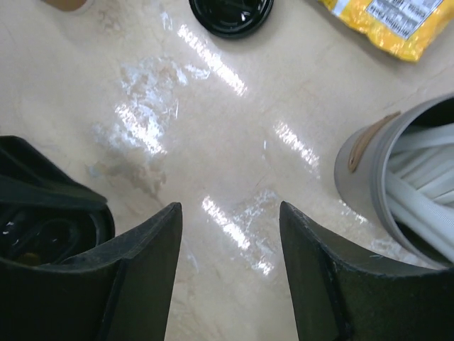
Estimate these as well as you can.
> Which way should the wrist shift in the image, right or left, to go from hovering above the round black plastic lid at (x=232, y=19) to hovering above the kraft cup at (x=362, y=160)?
right
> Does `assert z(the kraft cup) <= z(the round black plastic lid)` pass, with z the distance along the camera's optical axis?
yes
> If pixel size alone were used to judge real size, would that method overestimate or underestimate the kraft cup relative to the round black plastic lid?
overestimate
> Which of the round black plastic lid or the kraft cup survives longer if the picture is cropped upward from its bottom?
the round black plastic lid
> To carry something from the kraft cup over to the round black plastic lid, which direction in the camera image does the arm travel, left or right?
left
